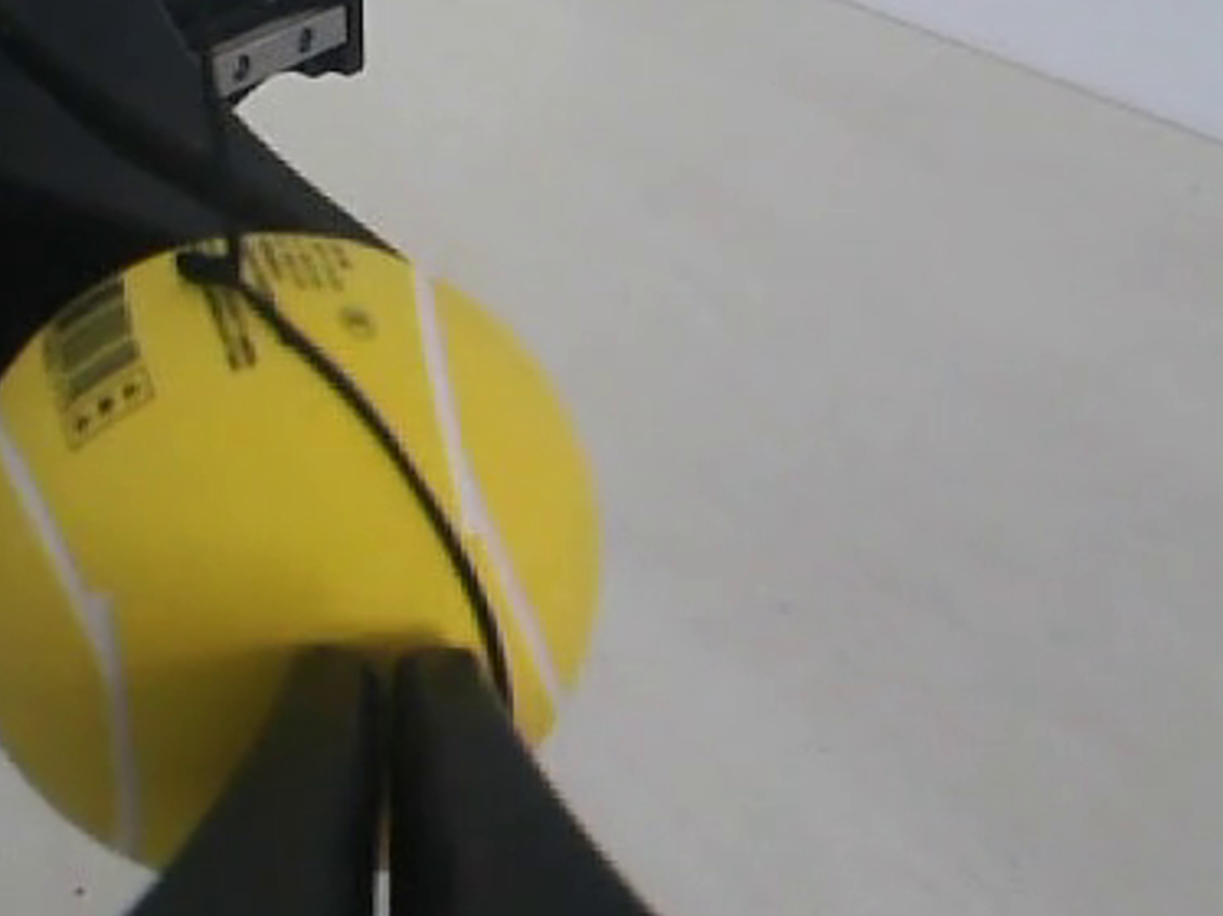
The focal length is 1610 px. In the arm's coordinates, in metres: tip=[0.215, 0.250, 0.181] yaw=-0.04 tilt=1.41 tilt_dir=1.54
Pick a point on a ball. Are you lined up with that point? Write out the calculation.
Ball: pixel (259, 557)
Going straight down, the gripper lands at: (396, 759)
Offset right in the picture ≈ -0.009 m
Offset up in the picture ≈ 0.004 m
Picture right, in the arm's axes = (cos(yaw), sin(yaw)) = (cos(-0.04), sin(-0.04)) = (0.999, -0.040)
Picture up, in the arm's axes = (-sin(yaw), cos(yaw)) = (0.040, 0.999)
Move = offset right · picture right + offset up · picture up = -0.009 · (0.999, -0.040) + 0.004 · (0.040, 0.999) = (-0.009, 0.004) m
Goal = tip + move = (0.215, 0.250) + (-0.009, 0.004) = (0.206, 0.254) m
Distance to move = √((-0.009)² + 0.004²) = 0.010 m
Lined up (within 0.02 m)? 0.010 < 0.02, so yes
